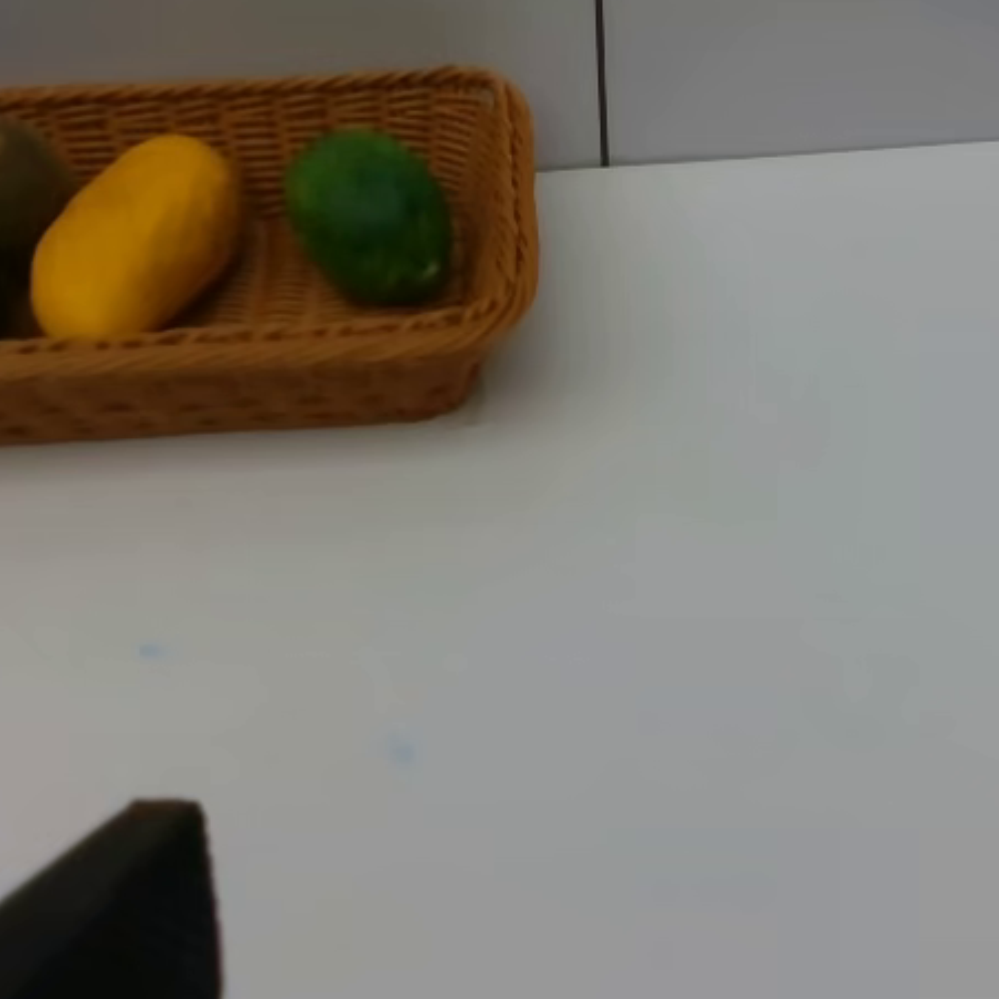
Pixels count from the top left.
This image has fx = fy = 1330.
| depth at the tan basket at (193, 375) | 50 cm |
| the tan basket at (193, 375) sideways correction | 17 cm left |
